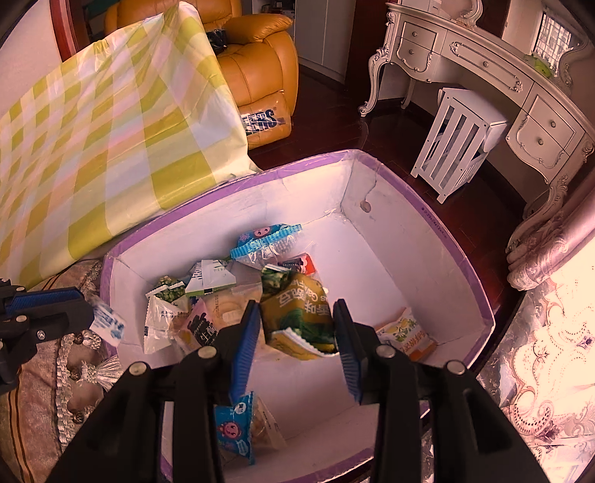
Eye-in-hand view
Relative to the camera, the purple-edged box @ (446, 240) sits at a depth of 0.201 m.
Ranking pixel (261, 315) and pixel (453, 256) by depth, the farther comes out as pixel (453, 256).
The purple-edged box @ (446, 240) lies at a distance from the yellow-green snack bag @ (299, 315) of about 0.178 m.
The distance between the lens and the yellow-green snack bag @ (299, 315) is 0.103 m.
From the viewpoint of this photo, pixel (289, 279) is 0.119 m away.
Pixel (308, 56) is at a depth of 1.695 m.
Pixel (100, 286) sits 0.161 m from the camera.
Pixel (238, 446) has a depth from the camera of 0.151 m.
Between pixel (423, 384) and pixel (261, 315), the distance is 0.080 m.
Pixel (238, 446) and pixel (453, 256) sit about 0.269 m from each other.
